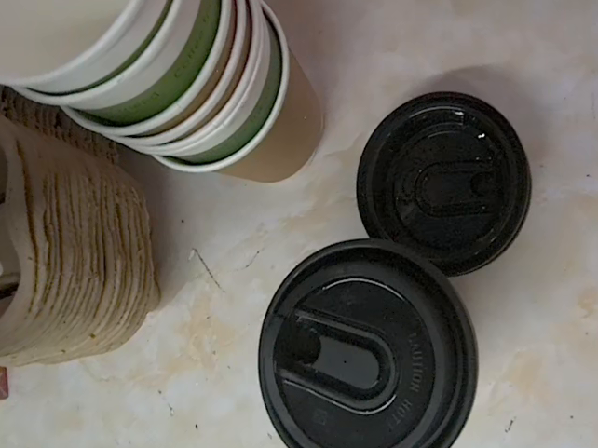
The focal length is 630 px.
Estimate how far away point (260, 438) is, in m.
0.372
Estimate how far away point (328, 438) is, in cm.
23.7
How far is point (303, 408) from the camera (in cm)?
24.0
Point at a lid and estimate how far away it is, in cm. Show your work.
Pixel: (366, 340)
Edge pixels: (258, 363), (476, 363)
Span in the image = 476 - 258 = 218 px
Actual span ~ 8.3 cm
Distance from the camera = focal length * actual span / span in the image = 630 * 8.3 / 218 = 24.0 cm
